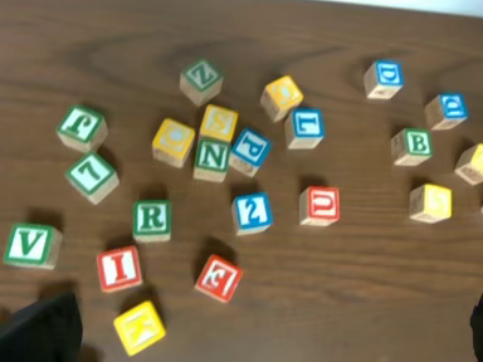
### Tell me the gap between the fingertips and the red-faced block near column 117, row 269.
About 262 mm.

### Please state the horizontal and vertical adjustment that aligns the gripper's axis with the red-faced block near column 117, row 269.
123 mm to the left / 141 mm down.

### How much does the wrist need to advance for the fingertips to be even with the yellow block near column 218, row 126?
About 289 mm.

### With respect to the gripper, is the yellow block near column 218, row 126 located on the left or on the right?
Left.

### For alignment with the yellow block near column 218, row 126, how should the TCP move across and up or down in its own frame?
51 mm to the left / 59 mm down.

